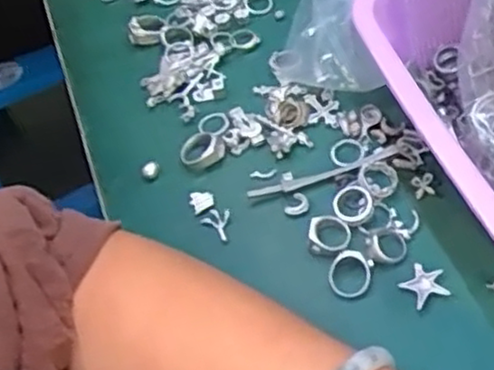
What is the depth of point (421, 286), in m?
0.372
